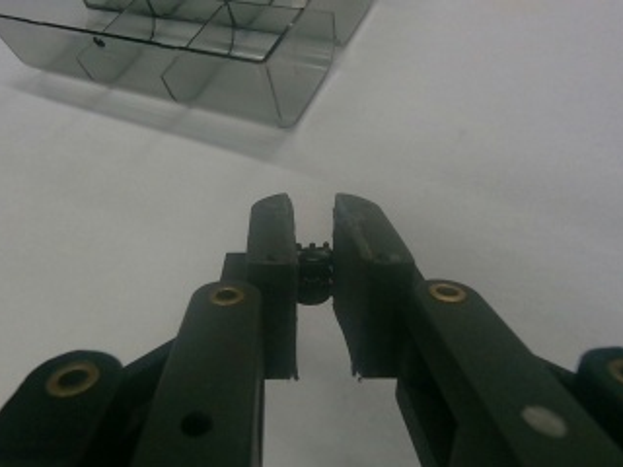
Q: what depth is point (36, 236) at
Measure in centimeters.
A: Somewhere near 18.6 centimeters.
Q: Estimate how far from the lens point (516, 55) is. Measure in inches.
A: That's 8.2 inches.
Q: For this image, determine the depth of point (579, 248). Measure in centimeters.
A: Somewhere near 15.5 centimeters.
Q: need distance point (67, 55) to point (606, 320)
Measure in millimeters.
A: Around 263 millimeters.
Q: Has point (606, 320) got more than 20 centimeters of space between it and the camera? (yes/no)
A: no
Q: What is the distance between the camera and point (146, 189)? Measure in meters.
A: About 0.193 meters.
